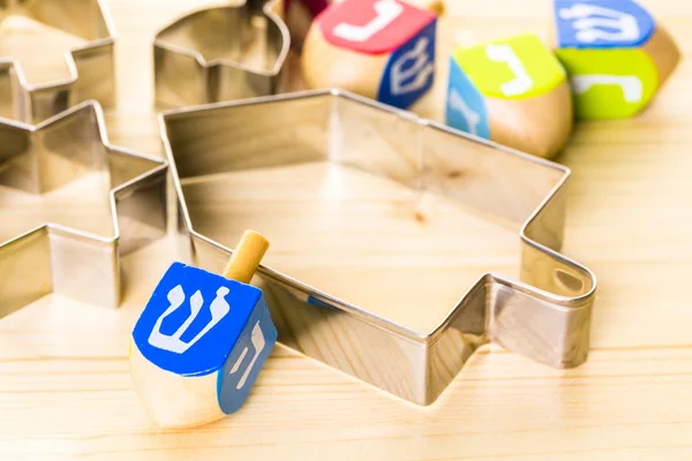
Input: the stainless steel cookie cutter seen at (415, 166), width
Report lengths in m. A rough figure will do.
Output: Just about 0.05 m.
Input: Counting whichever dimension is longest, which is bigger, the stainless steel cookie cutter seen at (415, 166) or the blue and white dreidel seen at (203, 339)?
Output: The stainless steel cookie cutter wins.
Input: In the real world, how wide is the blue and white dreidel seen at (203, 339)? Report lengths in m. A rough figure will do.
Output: Maybe 0.02 m.
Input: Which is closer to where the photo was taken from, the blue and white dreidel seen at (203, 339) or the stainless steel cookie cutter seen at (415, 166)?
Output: The closer one is the blue and white dreidel.
